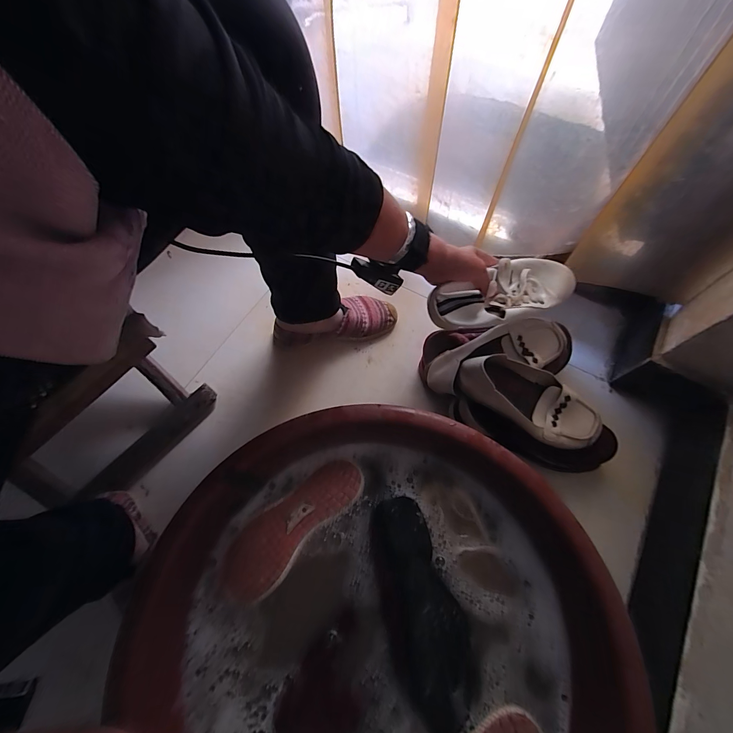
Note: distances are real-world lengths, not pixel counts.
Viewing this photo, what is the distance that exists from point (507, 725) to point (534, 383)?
1.347 feet

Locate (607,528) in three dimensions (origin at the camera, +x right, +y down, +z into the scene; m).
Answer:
(0.371, 0.249, 0.520)

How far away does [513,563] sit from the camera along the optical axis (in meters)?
0.437

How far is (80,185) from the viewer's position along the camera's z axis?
0.127 metres

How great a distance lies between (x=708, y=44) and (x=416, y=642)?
0.681 metres

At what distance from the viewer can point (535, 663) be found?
1.306ft

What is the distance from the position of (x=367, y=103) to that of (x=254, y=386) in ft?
1.700

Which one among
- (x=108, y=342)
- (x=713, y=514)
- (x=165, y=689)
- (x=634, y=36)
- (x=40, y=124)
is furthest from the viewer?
(x=713, y=514)

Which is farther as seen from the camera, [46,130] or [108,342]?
[108,342]

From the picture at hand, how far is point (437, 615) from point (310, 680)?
0.544 ft

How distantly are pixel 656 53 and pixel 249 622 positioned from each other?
76.7 centimetres

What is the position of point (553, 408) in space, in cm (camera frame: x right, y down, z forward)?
(28.2, 6.4, 51.1)

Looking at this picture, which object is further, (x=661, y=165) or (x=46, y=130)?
(x=661, y=165)

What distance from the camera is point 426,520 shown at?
46.1 centimetres

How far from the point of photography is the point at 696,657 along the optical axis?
37.9 cm

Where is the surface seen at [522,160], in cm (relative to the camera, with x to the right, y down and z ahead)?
(20.9, -27.6, 45.3)

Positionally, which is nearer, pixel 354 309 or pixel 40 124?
pixel 40 124

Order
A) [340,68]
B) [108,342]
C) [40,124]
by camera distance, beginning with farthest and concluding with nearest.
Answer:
[340,68]
[108,342]
[40,124]

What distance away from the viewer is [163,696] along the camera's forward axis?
0.378 meters

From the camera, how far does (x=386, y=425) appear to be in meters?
0.454

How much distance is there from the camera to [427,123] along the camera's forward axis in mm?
523

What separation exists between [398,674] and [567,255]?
0.662 m

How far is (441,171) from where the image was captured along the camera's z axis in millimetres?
887
